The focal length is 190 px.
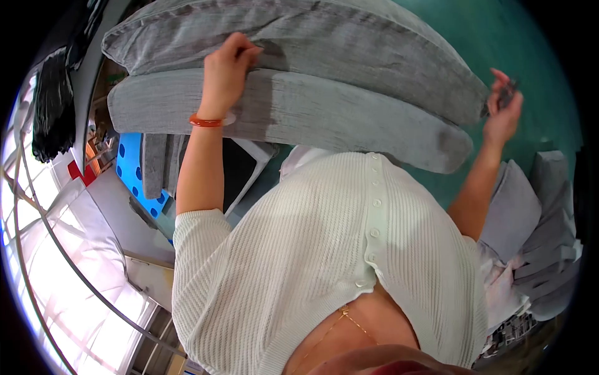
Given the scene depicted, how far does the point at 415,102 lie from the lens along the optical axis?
0.280 m

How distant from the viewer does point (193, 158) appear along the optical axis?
24.8 centimetres

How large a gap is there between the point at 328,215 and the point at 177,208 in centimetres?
24.6

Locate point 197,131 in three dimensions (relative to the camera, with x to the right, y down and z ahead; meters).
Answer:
(-0.140, -0.092, 0.235)

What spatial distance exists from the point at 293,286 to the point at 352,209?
0.104 meters

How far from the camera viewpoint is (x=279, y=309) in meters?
0.144

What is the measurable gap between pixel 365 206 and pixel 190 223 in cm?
23.7

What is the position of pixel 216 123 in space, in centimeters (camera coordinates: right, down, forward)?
(-11.1, -10.0, 23.6)

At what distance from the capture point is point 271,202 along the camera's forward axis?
0.768ft

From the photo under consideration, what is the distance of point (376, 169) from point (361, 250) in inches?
5.32

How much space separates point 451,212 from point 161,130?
604 mm

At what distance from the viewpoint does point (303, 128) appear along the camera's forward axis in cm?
31.1

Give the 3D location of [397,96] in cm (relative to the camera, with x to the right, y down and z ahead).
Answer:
(18.5, -18.3, 28.3)

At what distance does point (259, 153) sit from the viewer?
1090mm

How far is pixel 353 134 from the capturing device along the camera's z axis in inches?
12.55

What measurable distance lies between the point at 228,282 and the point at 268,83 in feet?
0.881

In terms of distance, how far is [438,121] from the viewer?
290 mm

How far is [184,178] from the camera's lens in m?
0.259
